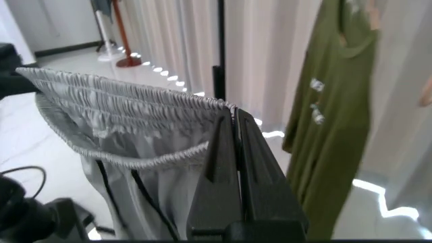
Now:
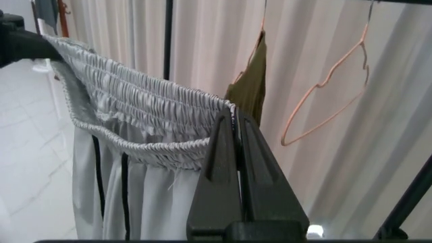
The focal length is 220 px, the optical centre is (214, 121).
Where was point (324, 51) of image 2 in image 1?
out of view
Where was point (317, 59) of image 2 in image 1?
out of view
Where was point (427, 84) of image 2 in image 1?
out of view
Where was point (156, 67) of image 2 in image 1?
[205, 43]
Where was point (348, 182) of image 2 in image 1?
out of view
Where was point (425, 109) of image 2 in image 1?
out of view
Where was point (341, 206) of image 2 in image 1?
out of view
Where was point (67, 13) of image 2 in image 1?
[118, 1]
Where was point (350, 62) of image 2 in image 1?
out of view
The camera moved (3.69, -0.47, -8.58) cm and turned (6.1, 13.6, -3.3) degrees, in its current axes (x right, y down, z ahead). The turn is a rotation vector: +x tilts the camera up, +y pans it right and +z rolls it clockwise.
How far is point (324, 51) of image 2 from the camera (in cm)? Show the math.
In image 1: out of view, so can't triangulate
Depth by eye ≈ 100.7 cm
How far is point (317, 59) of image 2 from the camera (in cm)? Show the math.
In image 1: out of view, so can't triangulate
Depth by eye ≈ 103.7 cm
